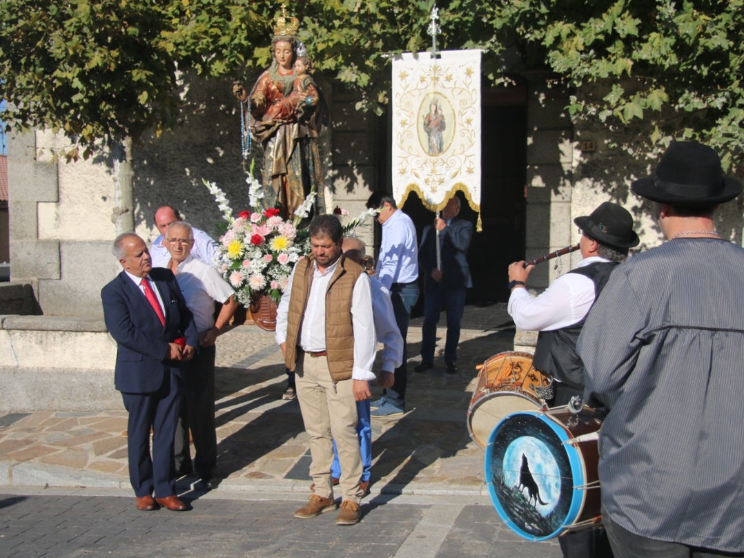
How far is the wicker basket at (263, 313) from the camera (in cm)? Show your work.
Endpoints: (265, 294), (265, 330)
Real size ≈ 29.4 cm
Apparent size = 330 − 294 = 36 px
Focal length ≈ 860 px
Depth = focal length × real size / apparent size = 860 × 29.4 / 36 = 702.3 cm
